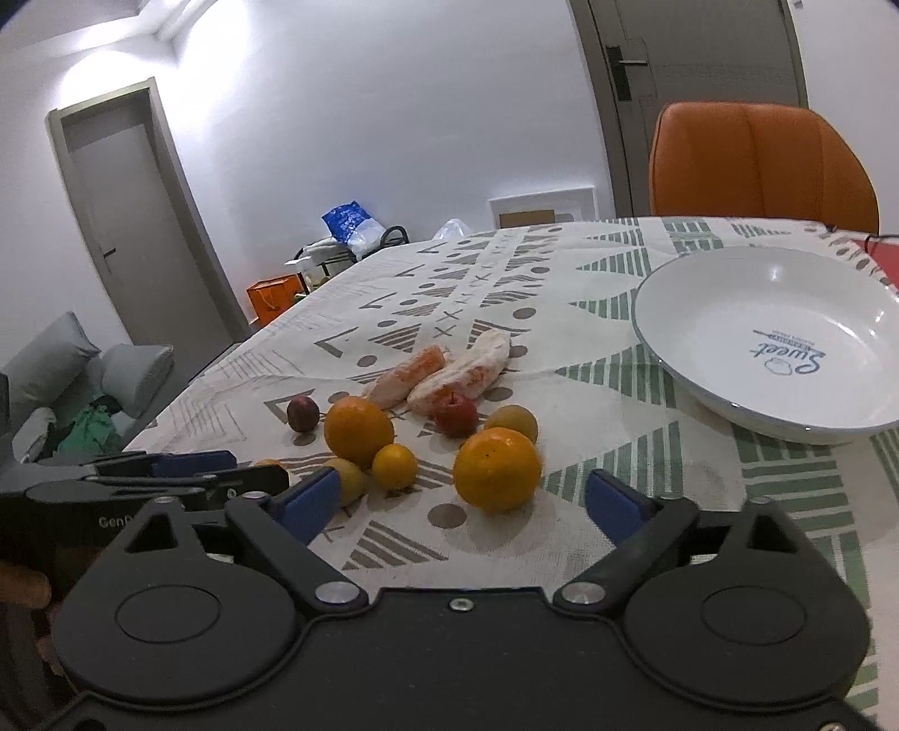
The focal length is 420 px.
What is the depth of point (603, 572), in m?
0.06
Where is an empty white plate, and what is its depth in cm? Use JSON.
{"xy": [731, 332], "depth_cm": 23.9}
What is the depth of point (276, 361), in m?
0.40
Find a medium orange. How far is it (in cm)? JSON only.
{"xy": [498, 468], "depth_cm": 17.4}
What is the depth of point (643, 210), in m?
1.50
